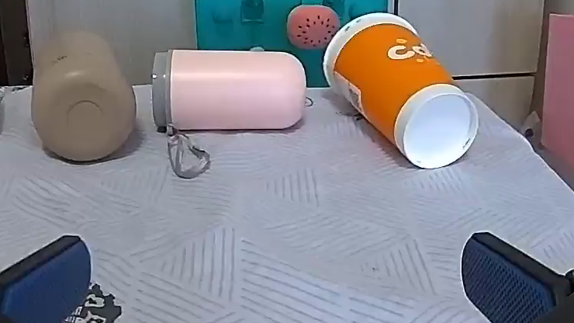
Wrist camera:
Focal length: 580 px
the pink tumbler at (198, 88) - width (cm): 5.8
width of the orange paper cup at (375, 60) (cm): 6.6
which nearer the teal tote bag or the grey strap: grey strap
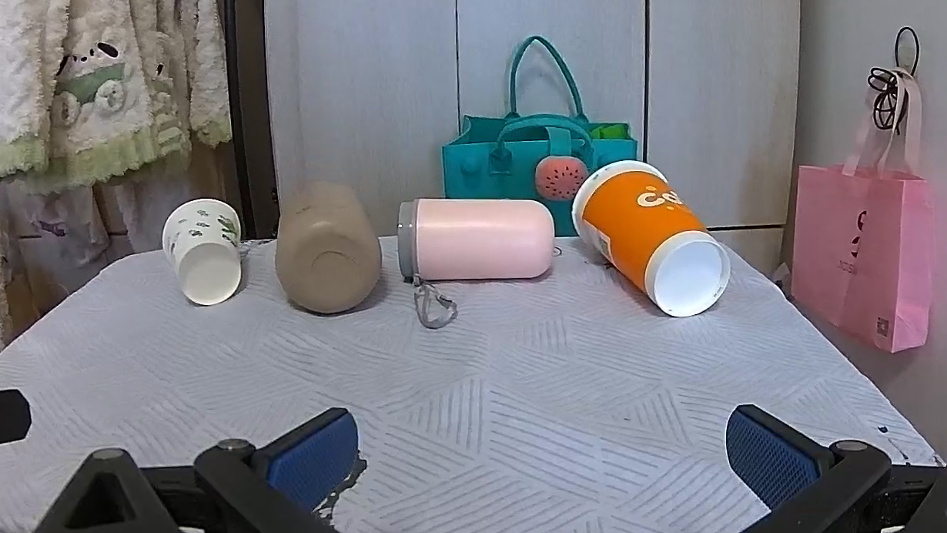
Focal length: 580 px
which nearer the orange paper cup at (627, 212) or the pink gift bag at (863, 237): orange paper cup
